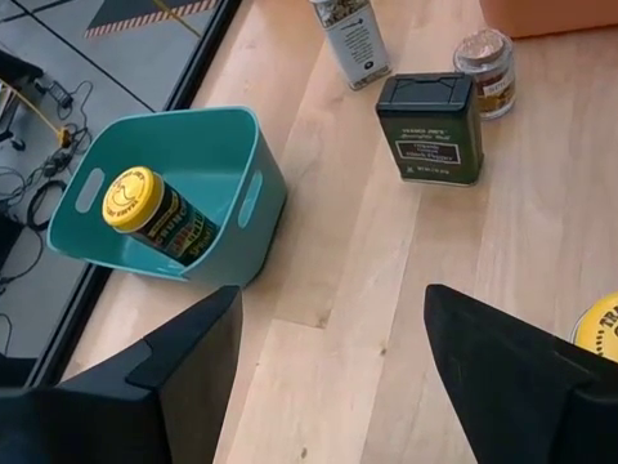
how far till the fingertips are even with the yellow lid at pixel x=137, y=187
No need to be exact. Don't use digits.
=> Nineteen centimetres.
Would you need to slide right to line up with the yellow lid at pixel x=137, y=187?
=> No.
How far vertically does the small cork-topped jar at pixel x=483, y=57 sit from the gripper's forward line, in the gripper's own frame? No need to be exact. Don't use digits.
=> Up by seven centimetres.
